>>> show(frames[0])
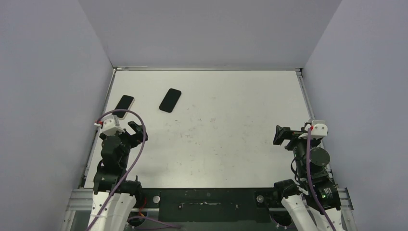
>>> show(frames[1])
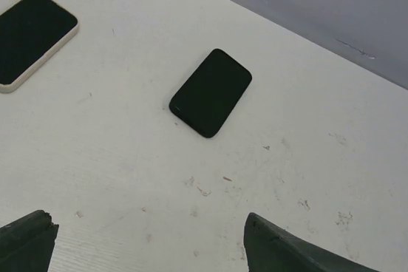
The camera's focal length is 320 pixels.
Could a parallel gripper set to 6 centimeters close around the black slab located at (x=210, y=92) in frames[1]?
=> No.
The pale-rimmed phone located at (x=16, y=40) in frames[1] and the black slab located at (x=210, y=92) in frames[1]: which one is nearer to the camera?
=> I'd say the pale-rimmed phone.
